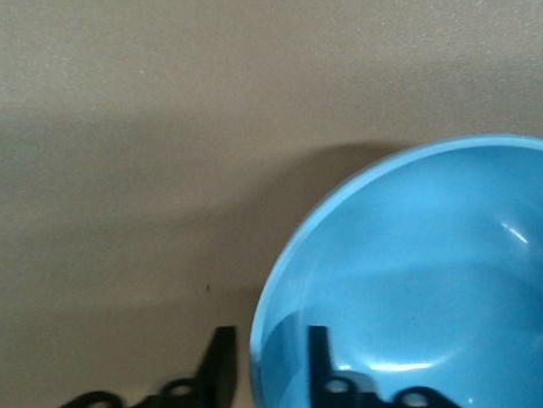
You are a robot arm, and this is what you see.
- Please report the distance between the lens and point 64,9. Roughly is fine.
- Its depth is about 0.16 m.
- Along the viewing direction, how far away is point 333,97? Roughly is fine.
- 0.17 m from the camera.
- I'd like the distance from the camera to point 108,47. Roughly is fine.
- About 0.16 m from the camera.
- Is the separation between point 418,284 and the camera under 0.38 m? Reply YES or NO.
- YES
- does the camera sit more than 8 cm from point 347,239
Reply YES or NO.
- YES
